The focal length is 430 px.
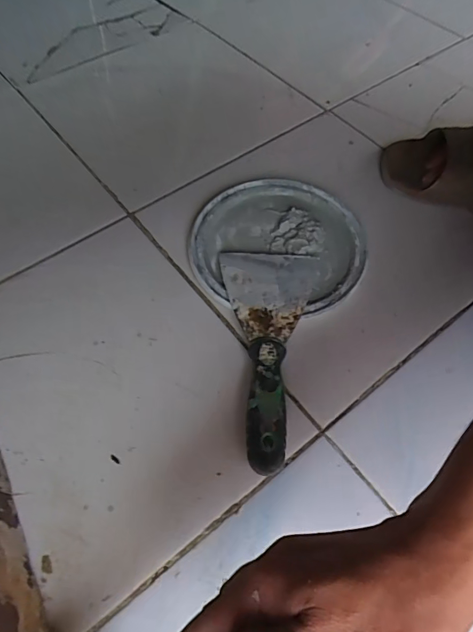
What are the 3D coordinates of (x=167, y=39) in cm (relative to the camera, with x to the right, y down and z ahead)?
(-10.5, -42.3, 65.4)

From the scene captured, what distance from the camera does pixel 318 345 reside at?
1.241 ft

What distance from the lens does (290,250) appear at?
0.424 m

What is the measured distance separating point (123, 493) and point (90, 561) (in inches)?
1.88

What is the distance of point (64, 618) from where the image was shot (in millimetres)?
283

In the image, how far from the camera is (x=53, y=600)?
0.946 ft

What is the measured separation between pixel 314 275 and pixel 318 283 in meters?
0.014

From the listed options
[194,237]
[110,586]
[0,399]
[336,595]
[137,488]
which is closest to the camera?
[336,595]

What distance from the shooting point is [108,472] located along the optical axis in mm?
329

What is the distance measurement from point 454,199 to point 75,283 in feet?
1.325

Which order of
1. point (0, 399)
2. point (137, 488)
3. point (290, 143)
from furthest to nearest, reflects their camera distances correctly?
1. point (290, 143)
2. point (0, 399)
3. point (137, 488)

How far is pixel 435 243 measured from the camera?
0.460m

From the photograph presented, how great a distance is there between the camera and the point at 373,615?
154mm

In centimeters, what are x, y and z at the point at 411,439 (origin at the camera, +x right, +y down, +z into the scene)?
(14.1, 9.9, 34.4)

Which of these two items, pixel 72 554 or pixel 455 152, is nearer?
pixel 72 554

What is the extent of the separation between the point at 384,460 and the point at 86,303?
0.295 m

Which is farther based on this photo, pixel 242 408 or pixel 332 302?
pixel 332 302

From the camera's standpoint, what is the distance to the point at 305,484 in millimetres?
326

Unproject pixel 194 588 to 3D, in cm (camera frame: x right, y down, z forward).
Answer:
(-2.9, 18.5, 29.1)

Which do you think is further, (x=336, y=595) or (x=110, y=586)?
(x=110, y=586)

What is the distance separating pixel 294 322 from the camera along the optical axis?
38.2 cm

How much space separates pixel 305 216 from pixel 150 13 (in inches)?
20.64

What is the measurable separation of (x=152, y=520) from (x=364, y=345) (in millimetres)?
228
